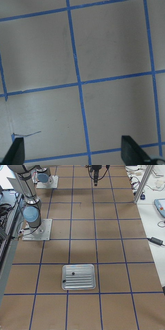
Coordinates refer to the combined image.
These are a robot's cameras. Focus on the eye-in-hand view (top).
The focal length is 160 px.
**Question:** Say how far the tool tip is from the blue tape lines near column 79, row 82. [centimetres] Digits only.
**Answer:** 36.6

